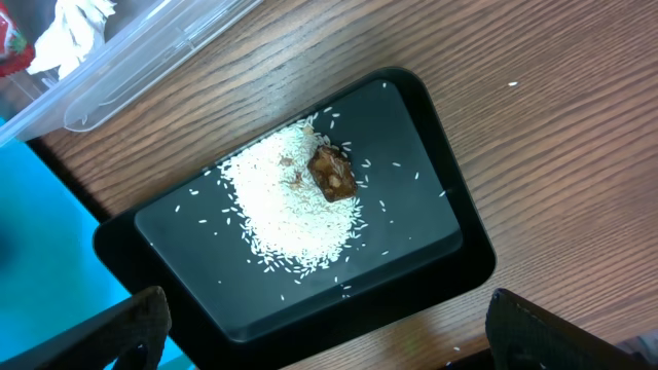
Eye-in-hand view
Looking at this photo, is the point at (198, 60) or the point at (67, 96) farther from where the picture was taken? the point at (198, 60)
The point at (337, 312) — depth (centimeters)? about 31.0 cm
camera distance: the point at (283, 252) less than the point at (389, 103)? no
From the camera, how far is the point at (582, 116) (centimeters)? about 25.9 cm
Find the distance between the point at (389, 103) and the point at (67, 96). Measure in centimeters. about 19.8 cm
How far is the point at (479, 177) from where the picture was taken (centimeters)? about 27.6 cm
